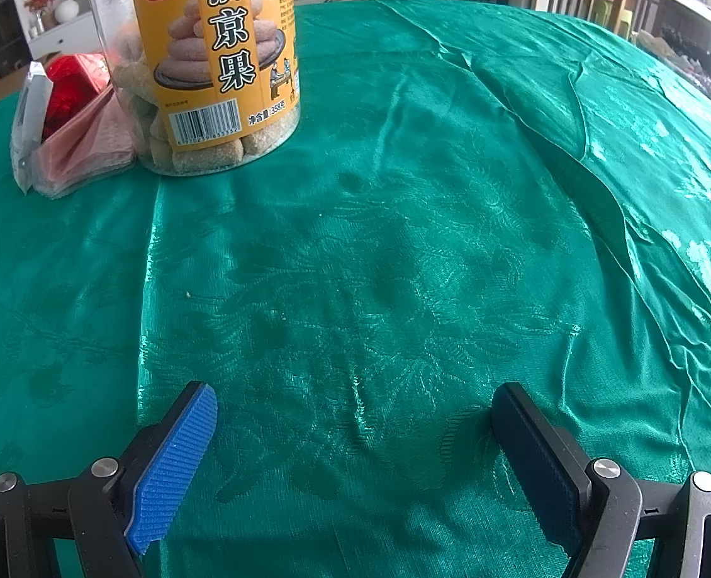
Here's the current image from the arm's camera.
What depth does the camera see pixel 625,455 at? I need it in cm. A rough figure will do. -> approx. 10 centimetres
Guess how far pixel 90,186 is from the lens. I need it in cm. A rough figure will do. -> approx. 18 centimetres
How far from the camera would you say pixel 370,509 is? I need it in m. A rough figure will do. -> approx. 0.10 metres
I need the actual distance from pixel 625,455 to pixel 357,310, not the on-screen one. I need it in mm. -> approx. 107 millimetres
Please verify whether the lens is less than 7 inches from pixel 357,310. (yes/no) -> yes
